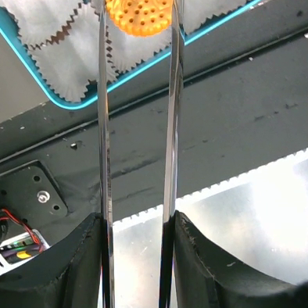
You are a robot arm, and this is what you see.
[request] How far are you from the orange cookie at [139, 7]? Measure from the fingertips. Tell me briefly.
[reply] Close to 11.5 centimetres.
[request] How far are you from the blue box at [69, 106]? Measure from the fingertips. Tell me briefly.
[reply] Close to 12.6 centimetres.
